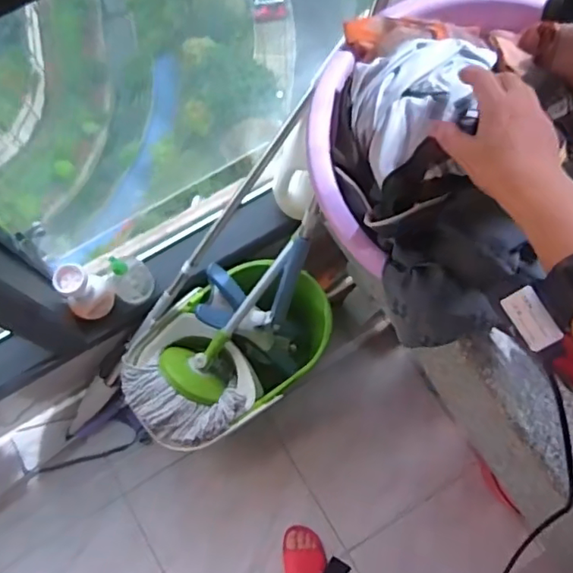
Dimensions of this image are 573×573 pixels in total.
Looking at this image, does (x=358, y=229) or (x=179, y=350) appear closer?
(x=358, y=229)

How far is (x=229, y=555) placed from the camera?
141.7cm

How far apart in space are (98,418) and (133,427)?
0.307 feet

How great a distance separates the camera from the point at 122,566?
1408 mm

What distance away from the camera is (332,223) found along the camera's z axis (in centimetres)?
59.4

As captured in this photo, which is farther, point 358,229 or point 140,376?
point 140,376

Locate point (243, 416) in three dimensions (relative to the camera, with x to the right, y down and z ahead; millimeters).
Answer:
(-92, 276, 1206)

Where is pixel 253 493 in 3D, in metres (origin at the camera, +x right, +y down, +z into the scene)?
(-0.086, 0.531, 1.453)

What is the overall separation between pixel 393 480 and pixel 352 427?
162 mm

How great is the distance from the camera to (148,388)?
1203 mm

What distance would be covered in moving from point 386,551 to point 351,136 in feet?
3.606

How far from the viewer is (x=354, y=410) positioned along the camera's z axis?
1473 millimetres

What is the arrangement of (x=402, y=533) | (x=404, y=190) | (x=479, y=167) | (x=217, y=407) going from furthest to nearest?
(x=402, y=533) > (x=217, y=407) > (x=404, y=190) > (x=479, y=167)

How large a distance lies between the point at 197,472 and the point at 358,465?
416 mm

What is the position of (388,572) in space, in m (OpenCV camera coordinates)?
(0.240, 0.671, 1.328)

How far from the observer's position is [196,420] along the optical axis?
119.4 centimetres

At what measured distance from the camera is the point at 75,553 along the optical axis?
1.404m

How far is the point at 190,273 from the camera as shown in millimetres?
1231

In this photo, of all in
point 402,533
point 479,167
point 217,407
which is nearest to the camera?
point 479,167

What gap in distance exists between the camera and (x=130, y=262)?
1.239 meters

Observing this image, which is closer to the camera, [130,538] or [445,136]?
[445,136]

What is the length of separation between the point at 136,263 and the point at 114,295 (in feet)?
0.277

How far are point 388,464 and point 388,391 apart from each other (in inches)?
7.09
